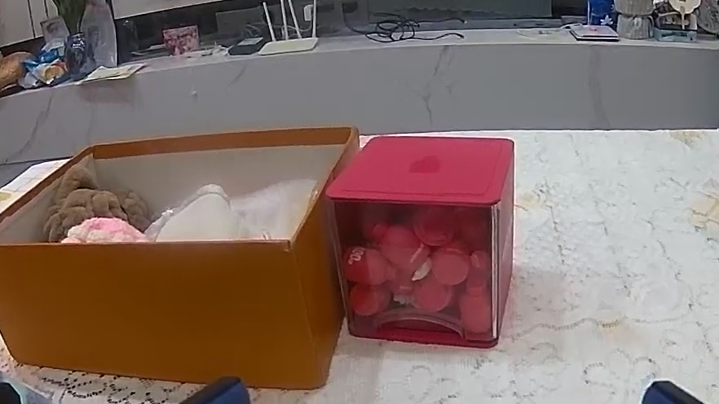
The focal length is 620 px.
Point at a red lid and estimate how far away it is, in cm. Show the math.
Pixel: (455, 170)
Endpoints: (347, 166), (508, 173)
Size in the image = sqrt((508 - 347)**2 + (173 - 166)**2) = 161 px
Actual size ~ 11.6 cm
Depth = focal length * actual size / size in the image = 620 * 11.6 / 161 = 44.7 cm
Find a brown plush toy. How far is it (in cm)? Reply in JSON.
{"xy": [79, 199], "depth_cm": 46.6}
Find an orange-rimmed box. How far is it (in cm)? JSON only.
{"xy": [255, 313], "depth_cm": 37.4}
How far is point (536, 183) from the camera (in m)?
0.681
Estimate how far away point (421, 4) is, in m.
2.055
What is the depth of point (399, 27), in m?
2.044
